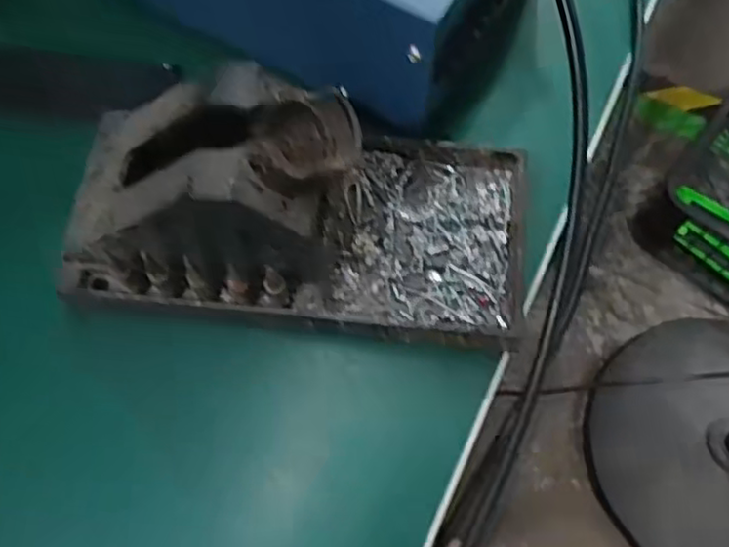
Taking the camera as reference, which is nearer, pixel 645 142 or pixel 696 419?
pixel 696 419

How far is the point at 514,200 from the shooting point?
0.256 m

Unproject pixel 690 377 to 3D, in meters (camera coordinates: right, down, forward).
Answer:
(0.439, 0.140, 0.936)

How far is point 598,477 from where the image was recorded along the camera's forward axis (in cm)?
92.9

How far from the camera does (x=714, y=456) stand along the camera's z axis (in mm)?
904

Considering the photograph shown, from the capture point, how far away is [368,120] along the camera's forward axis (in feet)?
0.887

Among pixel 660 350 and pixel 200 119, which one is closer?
pixel 200 119

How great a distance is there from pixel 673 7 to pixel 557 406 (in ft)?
2.396

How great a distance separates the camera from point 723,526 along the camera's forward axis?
0.900 meters

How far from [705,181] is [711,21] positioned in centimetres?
32.4

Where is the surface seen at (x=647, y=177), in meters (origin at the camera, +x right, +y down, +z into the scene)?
(0.454, -0.154, 1.115)

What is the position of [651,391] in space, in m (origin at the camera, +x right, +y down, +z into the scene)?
(0.388, 0.159, 0.938)

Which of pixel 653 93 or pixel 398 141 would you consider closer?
pixel 398 141

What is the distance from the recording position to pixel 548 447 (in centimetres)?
96.8

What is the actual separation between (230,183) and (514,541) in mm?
864

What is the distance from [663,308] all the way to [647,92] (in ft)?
1.223

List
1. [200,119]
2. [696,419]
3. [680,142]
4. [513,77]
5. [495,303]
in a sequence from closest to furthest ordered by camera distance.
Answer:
1. [200,119]
2. [495,303]
3. [513,77]
4. [696,419]
5. [680,142]

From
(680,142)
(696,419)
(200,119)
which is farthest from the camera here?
(680,142)

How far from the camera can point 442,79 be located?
0.253 m

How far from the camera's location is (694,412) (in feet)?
3.046

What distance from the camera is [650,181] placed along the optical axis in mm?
1114

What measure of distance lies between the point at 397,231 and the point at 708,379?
2.735ft

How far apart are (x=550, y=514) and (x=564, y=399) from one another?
0.511 ft
